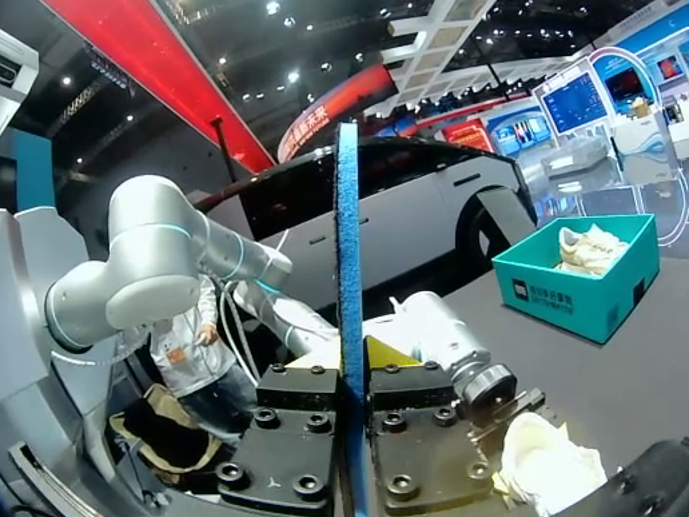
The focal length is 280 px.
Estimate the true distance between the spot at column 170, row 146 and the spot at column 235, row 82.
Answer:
Looks like 2.16 metres.
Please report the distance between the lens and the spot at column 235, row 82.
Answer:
Somewhere near 5.14 metres.
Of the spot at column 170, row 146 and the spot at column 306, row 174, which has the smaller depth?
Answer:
The spot at column 306, row 174 is closer to the camera.
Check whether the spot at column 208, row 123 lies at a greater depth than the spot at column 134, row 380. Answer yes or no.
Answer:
yes
